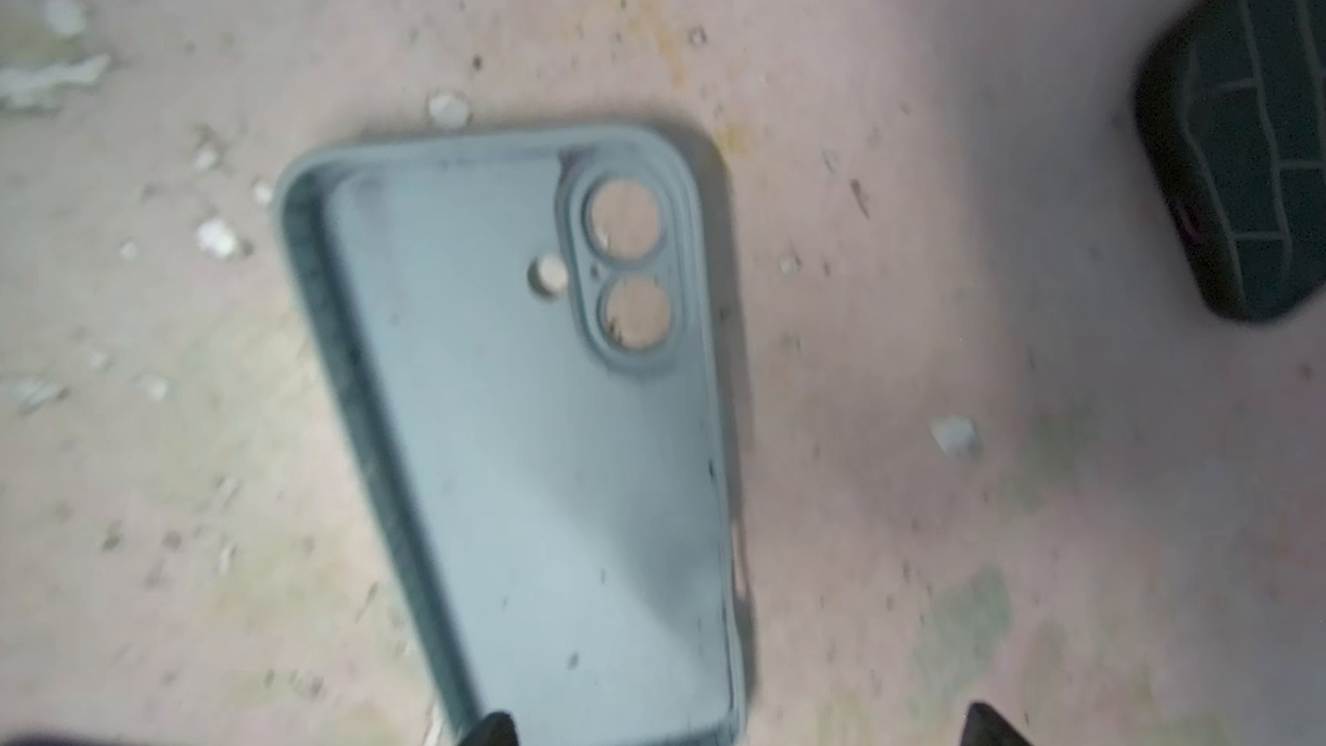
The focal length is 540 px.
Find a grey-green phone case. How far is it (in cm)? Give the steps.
Pixel: (549, 460)
Endpoints: (366, 490), (725, 410)
Size in the image = √((725 − 366)² + (490 − 410)²) = 368 px
Real size ≈ 8.1 cm
Depth = focal length × real size / size in the image = 540 × 8.1 / 368 = 11.9 cm
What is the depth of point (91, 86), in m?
0.090
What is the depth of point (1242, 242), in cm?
12.4
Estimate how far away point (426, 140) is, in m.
0.100
